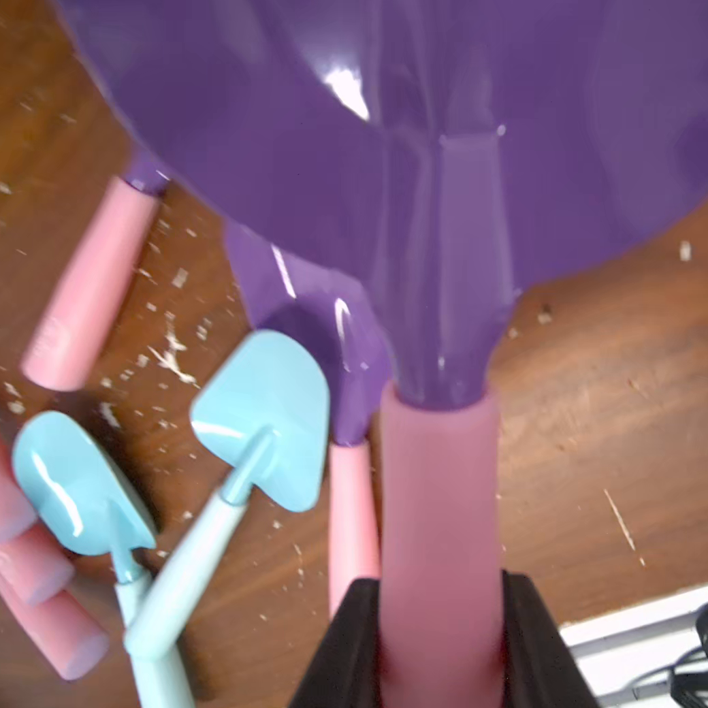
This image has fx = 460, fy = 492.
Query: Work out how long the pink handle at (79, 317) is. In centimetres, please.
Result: Somewhere around 10.7 centimetres.
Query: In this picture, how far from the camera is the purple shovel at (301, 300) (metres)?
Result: 0.212 metres.
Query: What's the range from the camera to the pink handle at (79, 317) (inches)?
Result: 8.8 inches or so.
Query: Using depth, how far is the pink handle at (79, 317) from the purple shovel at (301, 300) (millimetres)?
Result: The distance is about 114 millimetres.
